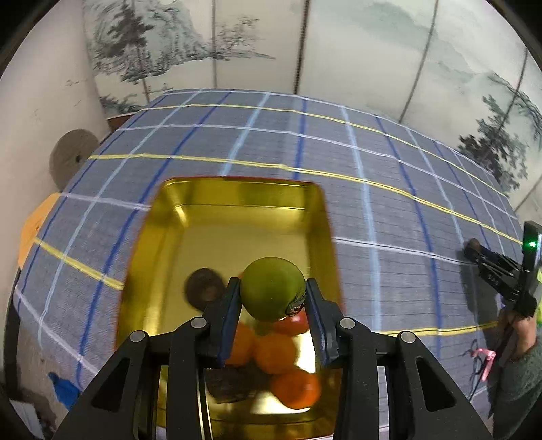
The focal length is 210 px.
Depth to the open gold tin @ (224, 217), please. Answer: 239 mm
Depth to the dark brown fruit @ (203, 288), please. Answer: 165 mm
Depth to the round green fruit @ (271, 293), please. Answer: 100 mm
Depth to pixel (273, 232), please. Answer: 233 mm
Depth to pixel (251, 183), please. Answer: 218 mm
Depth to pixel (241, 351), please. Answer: 137 mm
